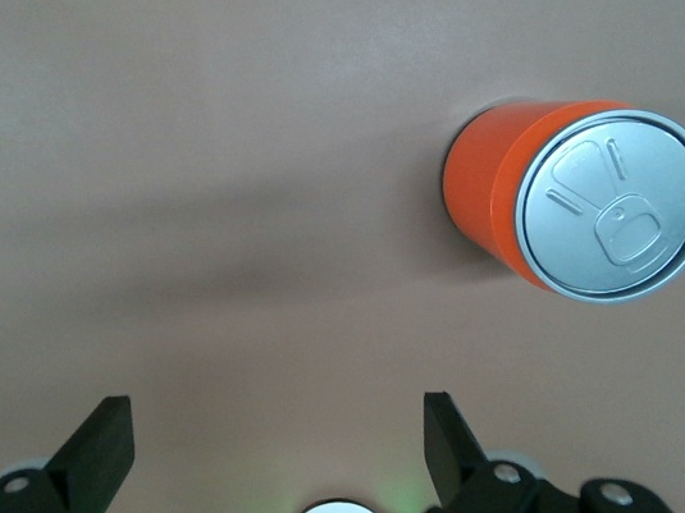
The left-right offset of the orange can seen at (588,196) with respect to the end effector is 237 mm to the right.
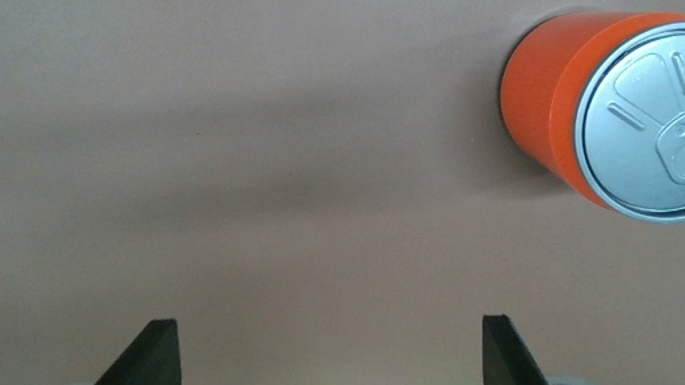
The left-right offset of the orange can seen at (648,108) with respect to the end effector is 233 mm to the right.
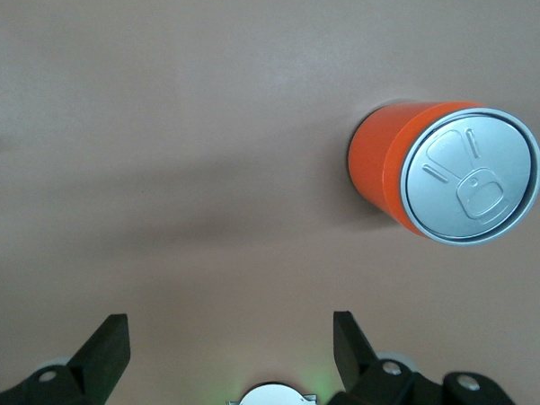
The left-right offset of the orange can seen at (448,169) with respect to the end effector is 234 mm to the right.
